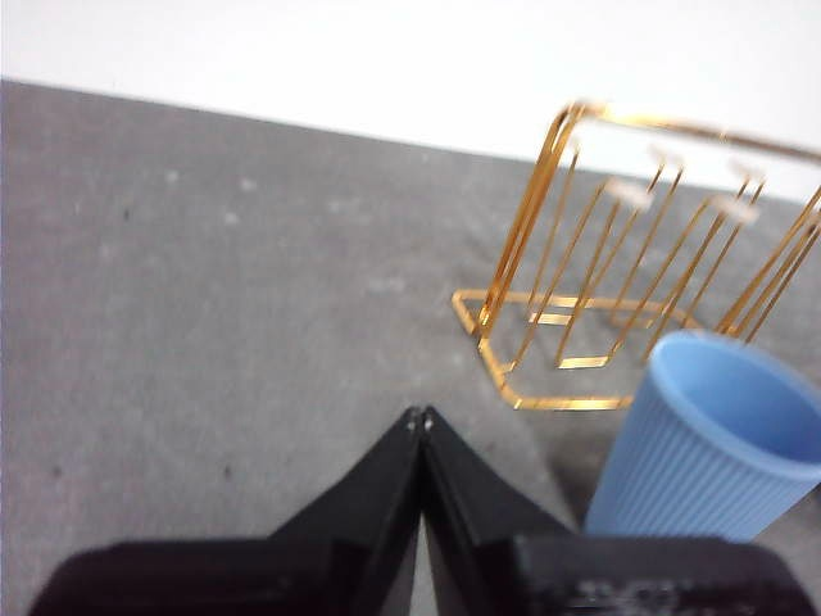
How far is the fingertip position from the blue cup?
around 6 inches

